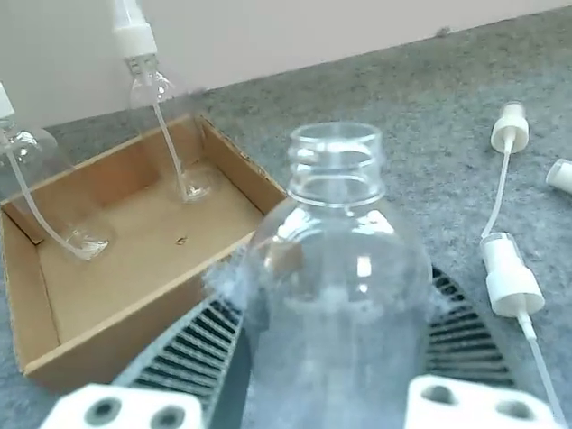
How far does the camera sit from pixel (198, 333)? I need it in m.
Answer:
Pixel (198, 333) has a depth from the camera of 0.104 metres.
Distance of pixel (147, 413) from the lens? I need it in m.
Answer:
The image puts pixel (147, 413) at a depth of 0.074 metres.
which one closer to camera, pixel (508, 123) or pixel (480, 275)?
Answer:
Between pixel (480, 275) and pixel (508, 123), the nearer to the camera turns out to be pixel (480, 275).
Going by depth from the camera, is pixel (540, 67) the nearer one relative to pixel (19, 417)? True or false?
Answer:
False.
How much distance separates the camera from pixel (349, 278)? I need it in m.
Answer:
From the viewpoint of this photo, pixel (349, 278) is 0.099 metres away.
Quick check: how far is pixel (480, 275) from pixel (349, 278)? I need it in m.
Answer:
The straight-line distance between pixel (480, 275) and pixel (349, 278) is 0.157 metres.
